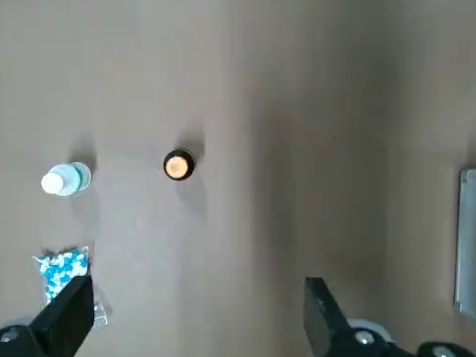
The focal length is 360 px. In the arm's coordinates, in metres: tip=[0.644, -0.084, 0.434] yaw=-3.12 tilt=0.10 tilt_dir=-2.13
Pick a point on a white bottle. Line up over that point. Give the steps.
White bottle: pixel (71, 178)
Where the gripper would land: (204, 186)
Error right in the image: about -0.191 m
Error up in the image: about 0.018 m
Image right, in the arm's axes = (cos(yaw), sin(yaw)) = (cos(-3.12), sin(-3.12)) = (-1.000, -0.022)
Image up, in the arm's axes = (-sin(yaw), cos(yaw)) = (0.022, -1.000)
Move = error right * image right + error up * image up = -0.191 * (-1.000, -0.022) + 0.018 * (0.022, -1.000) = (0.191, -0.014) m
New position = tip + move = (0.644, -0.084) + (0.191, -0.014) = (0.835, -0.098) m
Length of the move = sqrt(0.191^2 + (-0.014)^2) = 0.192 m
Lined up before moving (within 0.02 m)? 0.192 >= 0.02, so no
